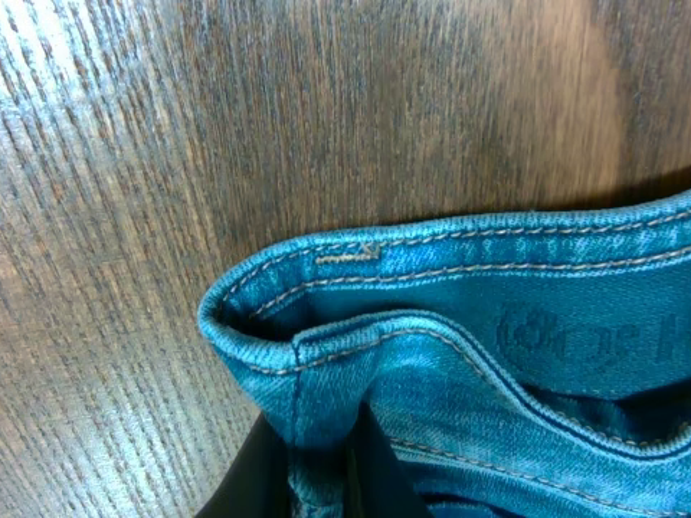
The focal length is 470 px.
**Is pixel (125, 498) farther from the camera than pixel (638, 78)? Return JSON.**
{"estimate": true}

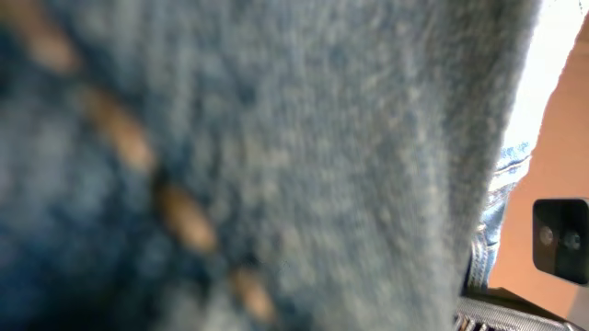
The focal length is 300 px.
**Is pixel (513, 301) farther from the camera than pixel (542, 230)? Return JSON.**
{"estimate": false}

